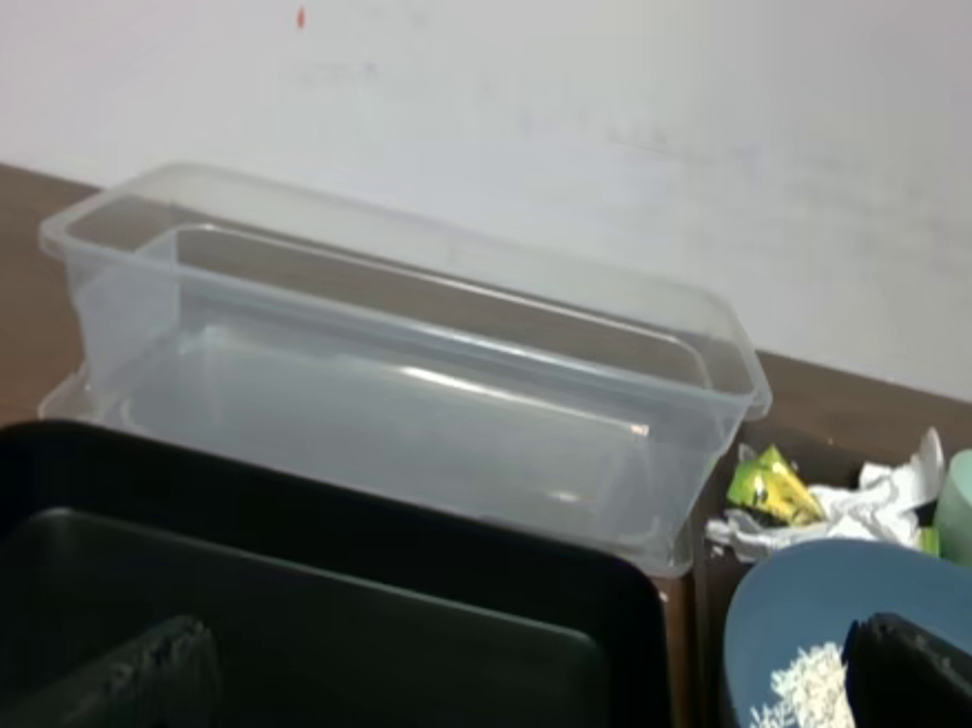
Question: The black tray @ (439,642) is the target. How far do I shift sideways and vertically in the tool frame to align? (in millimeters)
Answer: Left 36 millimeters, then down 143 millimeters.

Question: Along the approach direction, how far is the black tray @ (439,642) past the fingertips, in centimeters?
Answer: 14.7 centimeters.

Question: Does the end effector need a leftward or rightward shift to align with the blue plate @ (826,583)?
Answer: Right.

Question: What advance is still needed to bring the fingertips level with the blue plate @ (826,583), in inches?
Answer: 7.5 inches.

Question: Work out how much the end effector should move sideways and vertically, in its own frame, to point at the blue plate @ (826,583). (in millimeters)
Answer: Right 138 millimeters, then down 150 millimeters.

